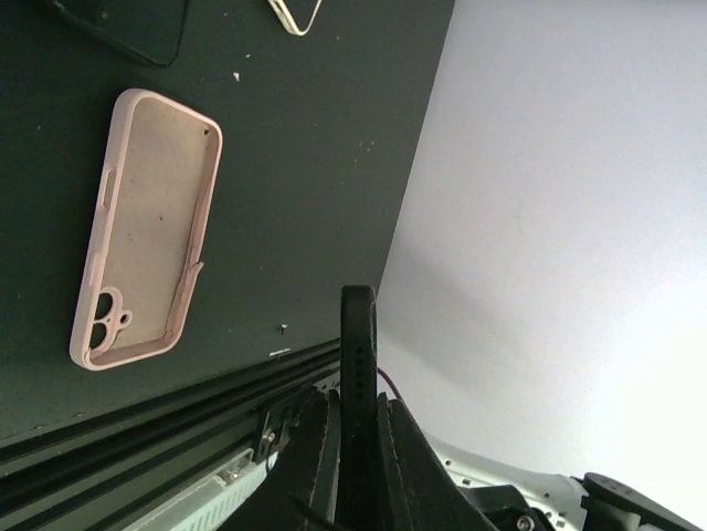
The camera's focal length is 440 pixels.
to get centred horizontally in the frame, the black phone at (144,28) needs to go right.
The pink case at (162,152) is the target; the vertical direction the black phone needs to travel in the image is down.
